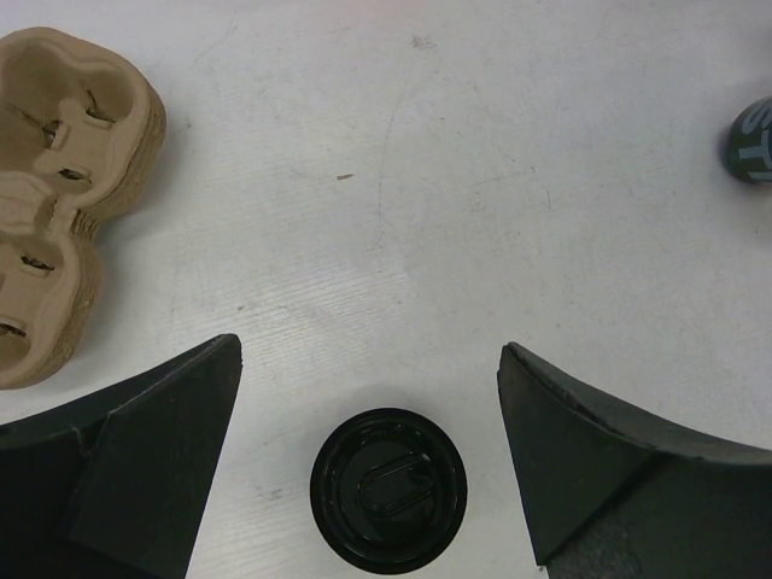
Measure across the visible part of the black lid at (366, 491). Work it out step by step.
True size ≈ 8.9 cm
Endpoints: (311, 491), (466, 491)
Size in pixels = 466 − 311 = 155 px
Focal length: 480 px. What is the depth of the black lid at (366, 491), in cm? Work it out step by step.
Depth = focal length × true size / size in pixels = 480 × 8.9 / 155 = 27.6 cm
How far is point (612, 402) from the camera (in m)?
0.094
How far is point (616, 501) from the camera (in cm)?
7.2
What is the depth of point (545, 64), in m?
0.382
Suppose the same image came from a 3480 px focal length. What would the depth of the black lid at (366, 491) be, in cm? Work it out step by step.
Depth = focal length × true size / size in pixels = 3480 × 8.9 / 155 = 199.8 cm
